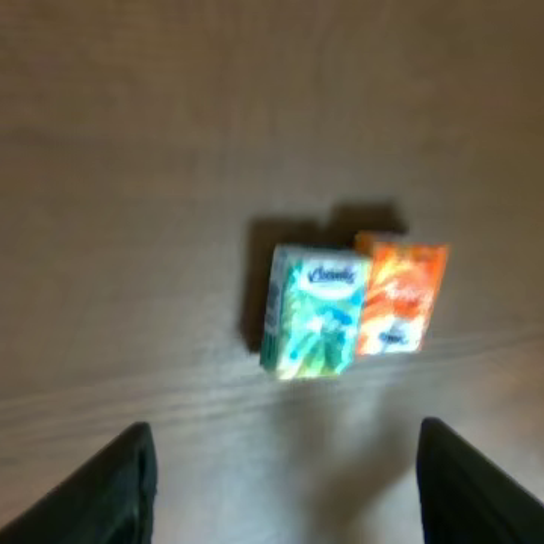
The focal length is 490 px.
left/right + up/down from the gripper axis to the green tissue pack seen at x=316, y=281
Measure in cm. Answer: right 1.4, down 4.7
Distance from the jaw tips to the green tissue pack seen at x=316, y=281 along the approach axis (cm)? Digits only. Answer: 16.3
